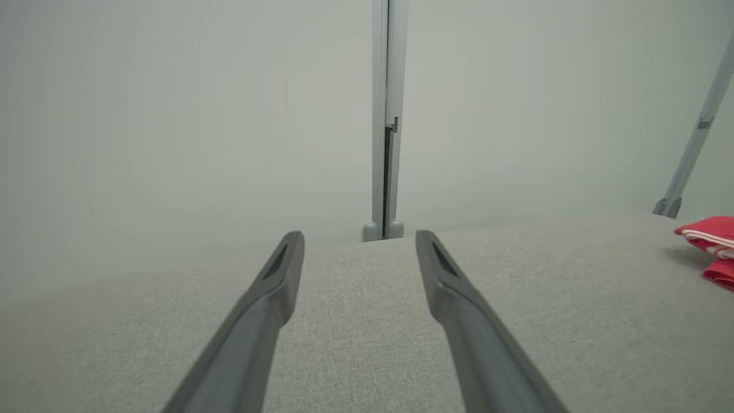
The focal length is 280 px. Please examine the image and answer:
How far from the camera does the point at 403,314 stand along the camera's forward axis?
27.1 centimetres

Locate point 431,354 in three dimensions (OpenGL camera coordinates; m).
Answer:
(0.052, -0.113, -0.229)

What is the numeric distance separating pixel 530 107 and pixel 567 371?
69.2 centimetres

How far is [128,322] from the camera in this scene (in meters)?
0.27

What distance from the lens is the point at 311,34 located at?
0.55 m

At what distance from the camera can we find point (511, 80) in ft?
2.20

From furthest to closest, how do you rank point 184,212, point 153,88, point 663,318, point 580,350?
1. point 184,212
2. point 153,88
3. point 663,318
4. point 580,350

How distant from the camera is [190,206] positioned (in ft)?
2.07

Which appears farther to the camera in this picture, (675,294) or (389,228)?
(389,228)

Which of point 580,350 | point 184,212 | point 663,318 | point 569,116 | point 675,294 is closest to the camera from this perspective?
point 580,350

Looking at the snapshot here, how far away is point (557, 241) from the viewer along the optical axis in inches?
16.42

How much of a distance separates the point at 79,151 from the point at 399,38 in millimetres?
700

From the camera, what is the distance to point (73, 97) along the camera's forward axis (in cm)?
49.7

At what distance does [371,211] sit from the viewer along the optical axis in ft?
2.43

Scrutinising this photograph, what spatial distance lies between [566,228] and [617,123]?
58.1 cm

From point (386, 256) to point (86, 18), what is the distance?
0.67 m

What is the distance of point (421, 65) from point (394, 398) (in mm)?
639

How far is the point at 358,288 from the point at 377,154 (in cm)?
44.2

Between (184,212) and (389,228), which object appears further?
(389,228)

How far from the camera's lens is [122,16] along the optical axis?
0.47 metres

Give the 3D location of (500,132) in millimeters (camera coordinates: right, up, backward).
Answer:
(342, 225, -720)

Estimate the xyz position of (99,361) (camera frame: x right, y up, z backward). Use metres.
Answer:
(-0.234, -0.124, -0.228)

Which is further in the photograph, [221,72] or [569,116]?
[569,116]
